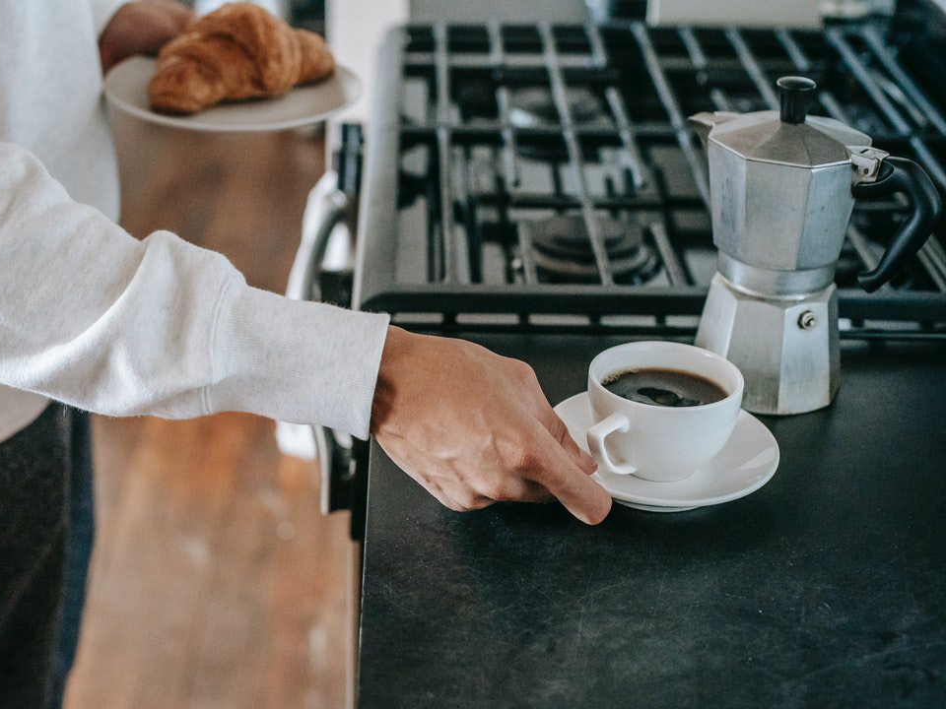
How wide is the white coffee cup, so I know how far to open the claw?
Approx. 93 mm
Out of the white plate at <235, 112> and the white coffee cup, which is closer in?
The white coffee cup
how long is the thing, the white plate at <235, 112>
Approx. 209 mm
